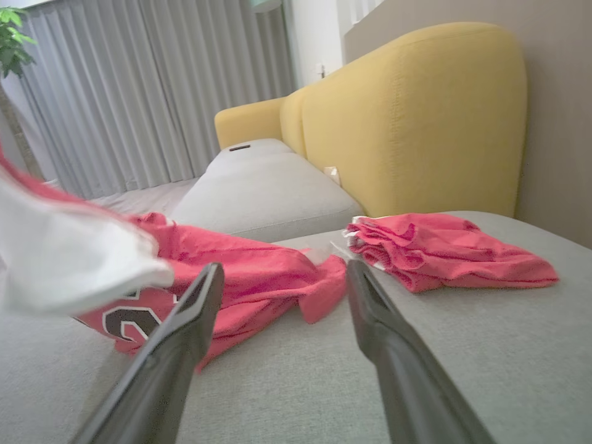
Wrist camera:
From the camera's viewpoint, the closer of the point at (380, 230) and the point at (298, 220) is the point at (380, 230).
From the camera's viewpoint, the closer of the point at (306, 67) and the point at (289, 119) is the point at (289, 119).
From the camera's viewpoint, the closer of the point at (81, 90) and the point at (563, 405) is the point at (563, 405).
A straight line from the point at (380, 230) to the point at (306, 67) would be 2.88 metres long.
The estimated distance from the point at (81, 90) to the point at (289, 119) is 2.83 metres.
